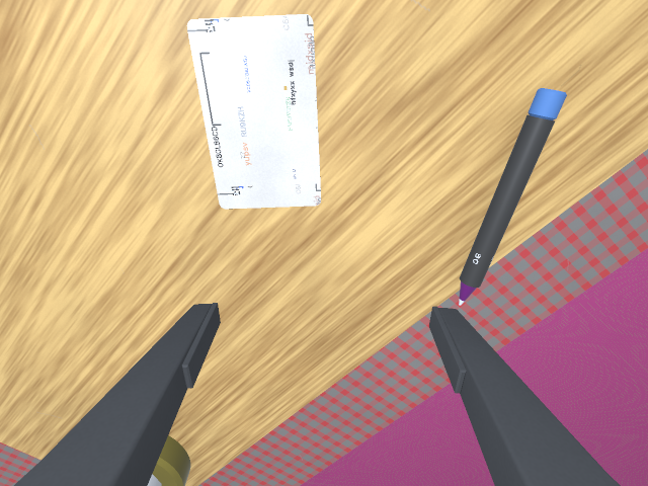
The horizontal offset in the image from the tool tip to the marker near column 510, row 187 is 90 millimetres right.
Along the gripper's own axes, the card near column 259, row 108 is offset from the fingertips by 31 millimetres left, 63 millimetres up and 73 millimetres forward.
The TCP, moving up or down in the tool frame to center on the marker near column 510, row 187, needs to go 28 millimetres up.
The forward offset of the marker near column 510, row 187 from the gripper's fingertips along the gripper's pointing direction is 64 millimetres.
To touch the spot at pixel column 322, row 377, the robot must shift its gripper 2 millimetres left, 113 millimetres down and 76 millimetres forward.
The side-to-side move that centers the gripper on the spot at pixel column 351, row 209 is 14 millimetres right.
You point straight at the spot at pixel column 430, row 69 after moving 47 millimetres right and 79 millimetres up.
The forward distance from the fingertips along the approach axis to the spot at pixel column 351, row 209 is 75 millimetres.
